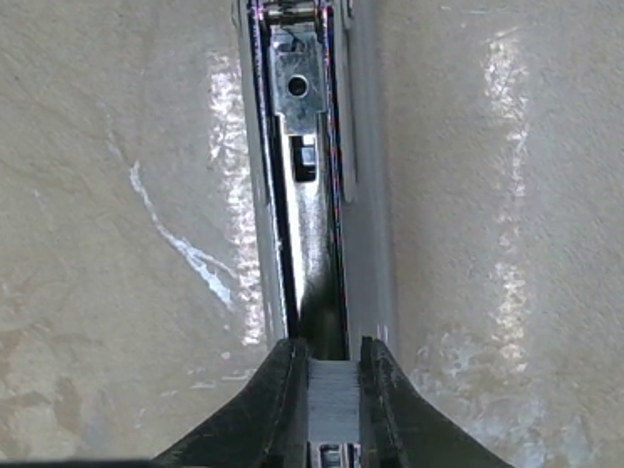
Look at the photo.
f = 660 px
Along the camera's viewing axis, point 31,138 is 18.1 cm out.
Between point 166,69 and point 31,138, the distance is 4.3 cm.
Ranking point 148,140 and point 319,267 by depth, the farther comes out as point 148,140.
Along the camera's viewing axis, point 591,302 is 17.4 cm out.
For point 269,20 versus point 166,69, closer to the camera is point 269,20.
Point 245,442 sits 8.6 cm from the camera.
